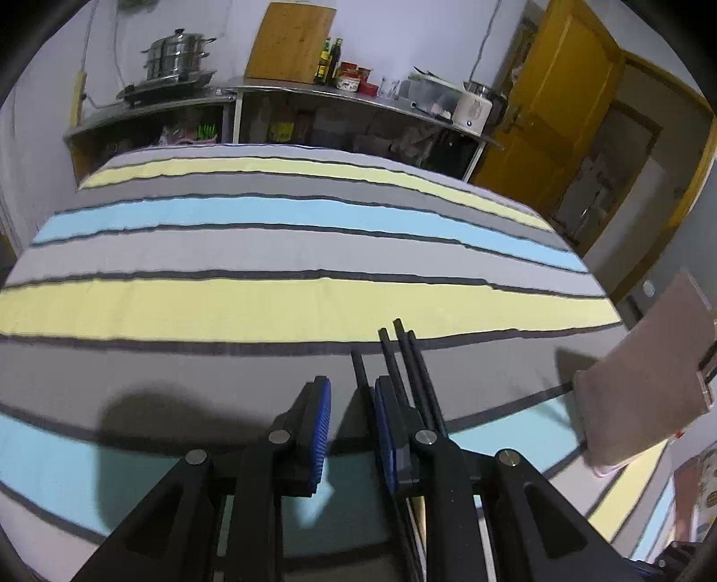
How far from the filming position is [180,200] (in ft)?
0.627

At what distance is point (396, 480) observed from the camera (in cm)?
6.5

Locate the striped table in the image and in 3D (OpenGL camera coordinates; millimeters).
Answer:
(268, 291), at (-50, 12, -155)

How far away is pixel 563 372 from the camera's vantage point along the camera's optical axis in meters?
0.175

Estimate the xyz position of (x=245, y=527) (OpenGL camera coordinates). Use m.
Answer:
(-0.024, -0.046, -0.042)

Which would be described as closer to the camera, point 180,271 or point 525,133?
point 180,271

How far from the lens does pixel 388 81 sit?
0.973 metres

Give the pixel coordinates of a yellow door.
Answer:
(559,103)

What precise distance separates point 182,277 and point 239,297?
0.043m

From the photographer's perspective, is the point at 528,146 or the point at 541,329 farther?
the point at 528,146

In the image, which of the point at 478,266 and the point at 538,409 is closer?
the point at 538,409

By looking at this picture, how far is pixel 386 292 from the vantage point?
0.582 ft

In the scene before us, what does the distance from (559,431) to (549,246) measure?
0.322 m

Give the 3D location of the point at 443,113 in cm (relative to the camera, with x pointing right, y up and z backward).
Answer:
(38.9, 87.3, -92.9)

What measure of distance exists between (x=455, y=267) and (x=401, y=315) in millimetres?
84

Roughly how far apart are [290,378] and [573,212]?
13.033ft

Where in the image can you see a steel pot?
(179, 53)

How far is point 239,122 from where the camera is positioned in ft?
2.366

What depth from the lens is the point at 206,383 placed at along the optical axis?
0.113m

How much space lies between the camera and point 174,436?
0.093m
